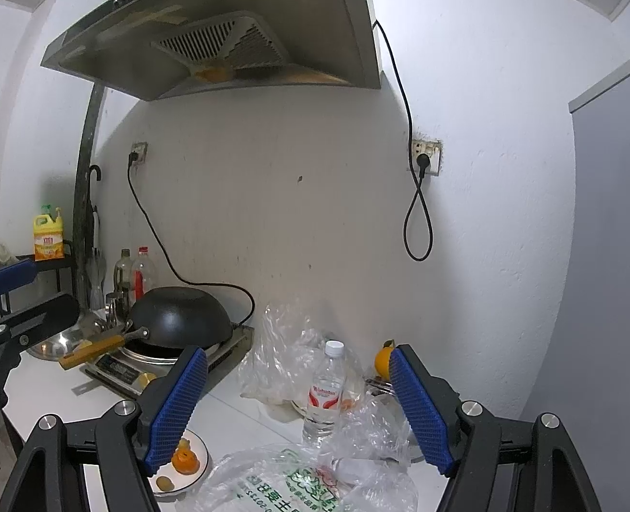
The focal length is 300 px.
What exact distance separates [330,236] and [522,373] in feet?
2.397

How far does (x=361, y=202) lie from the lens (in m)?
0.778

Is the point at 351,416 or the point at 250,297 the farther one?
the point at 250,297

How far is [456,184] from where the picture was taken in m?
0.711

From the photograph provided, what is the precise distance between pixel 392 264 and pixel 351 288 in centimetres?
13.0

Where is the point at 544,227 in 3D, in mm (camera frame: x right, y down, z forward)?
(651, -88, 651)

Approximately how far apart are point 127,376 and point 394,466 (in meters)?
0.547

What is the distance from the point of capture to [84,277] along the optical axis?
989 millimetres

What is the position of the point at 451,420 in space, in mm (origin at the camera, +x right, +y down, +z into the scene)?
(41, 48, 71)

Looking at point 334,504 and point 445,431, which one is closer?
point 445,431

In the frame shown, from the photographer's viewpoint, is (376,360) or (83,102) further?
(83,102)

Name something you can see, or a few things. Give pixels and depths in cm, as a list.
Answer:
- black wok (180, 317): 65.8 cm
- bag (302, 507): 33.9 cm

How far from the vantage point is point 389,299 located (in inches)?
30.66

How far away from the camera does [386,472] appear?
1.207 feet

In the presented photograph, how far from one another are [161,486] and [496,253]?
0.898 m

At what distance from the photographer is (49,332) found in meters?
0.093

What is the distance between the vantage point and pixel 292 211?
0.825 metres

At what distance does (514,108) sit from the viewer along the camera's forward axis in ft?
2.097
